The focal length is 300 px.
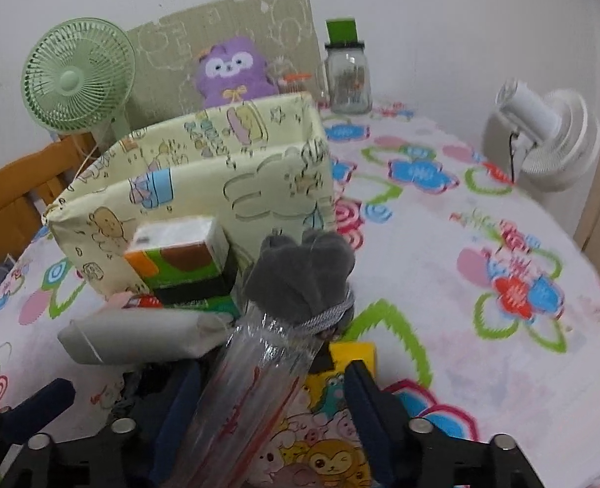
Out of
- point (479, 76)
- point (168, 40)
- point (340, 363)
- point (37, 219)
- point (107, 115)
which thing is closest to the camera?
point (340, 363)

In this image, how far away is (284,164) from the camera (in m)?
0.147

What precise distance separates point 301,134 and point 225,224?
15.2 centimetres

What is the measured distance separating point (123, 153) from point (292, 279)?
9.19 inches

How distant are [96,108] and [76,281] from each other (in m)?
0.314

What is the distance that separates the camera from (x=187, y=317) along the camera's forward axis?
10.6cm

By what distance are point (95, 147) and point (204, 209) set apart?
659 millimetres

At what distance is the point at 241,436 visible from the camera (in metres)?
0.093

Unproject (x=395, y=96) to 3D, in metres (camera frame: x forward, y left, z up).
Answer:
(0.632, -0.227, 0.352)

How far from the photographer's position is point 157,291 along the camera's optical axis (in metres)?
0.162

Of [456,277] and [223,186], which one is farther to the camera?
[456,277]

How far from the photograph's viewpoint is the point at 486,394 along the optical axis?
0.414 feet

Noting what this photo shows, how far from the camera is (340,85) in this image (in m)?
0.491

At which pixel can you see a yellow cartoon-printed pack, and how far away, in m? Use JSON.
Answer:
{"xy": [322, 449], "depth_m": 0.100}

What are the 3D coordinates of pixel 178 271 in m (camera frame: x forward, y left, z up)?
(0.151, 0.064, -0.014)

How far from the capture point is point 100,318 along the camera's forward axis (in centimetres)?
10.1

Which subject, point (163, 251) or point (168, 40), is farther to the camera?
point (168, 40)

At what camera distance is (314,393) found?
0.122 meters

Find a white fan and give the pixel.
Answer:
(544, 136)

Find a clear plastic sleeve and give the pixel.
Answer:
(244, 409)
